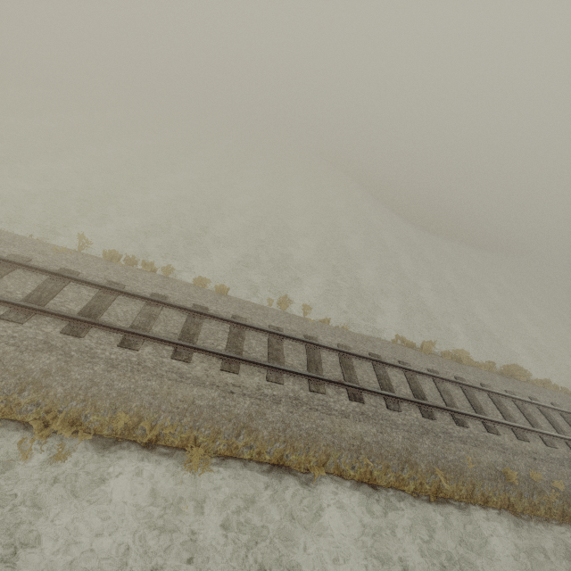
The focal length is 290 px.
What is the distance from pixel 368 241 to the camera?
1040 inches

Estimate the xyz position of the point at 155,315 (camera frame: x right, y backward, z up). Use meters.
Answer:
(-4.11, -9.04, -0.95)

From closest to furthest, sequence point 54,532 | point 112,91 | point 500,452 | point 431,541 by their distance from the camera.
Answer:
point 54,532 → point 431,541 → point 500,452 → point 112,91

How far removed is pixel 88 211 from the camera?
14383 millimetres

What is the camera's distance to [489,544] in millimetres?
8070

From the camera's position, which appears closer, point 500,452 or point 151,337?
point 151,337

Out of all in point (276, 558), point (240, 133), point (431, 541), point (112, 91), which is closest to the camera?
point (276, 558)

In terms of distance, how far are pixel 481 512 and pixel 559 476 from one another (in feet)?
13.6

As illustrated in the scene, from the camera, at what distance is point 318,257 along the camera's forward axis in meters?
19.5

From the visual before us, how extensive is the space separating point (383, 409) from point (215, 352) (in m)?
5.79

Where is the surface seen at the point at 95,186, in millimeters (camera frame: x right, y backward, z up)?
(-11123, -16672, 5757)

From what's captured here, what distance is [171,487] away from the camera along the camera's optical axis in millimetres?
6559

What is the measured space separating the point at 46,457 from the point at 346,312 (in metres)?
12.5

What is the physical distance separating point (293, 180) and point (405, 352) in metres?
28.3

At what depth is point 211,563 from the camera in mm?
5797

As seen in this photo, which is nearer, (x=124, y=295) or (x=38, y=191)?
(x=124, y=295)

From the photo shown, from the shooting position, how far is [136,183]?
18969mm

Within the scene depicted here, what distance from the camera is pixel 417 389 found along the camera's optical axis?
35.4ft

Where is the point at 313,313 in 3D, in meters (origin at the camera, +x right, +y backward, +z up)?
(1.38, -13.98, -1.38)

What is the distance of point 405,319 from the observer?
16.8 metres
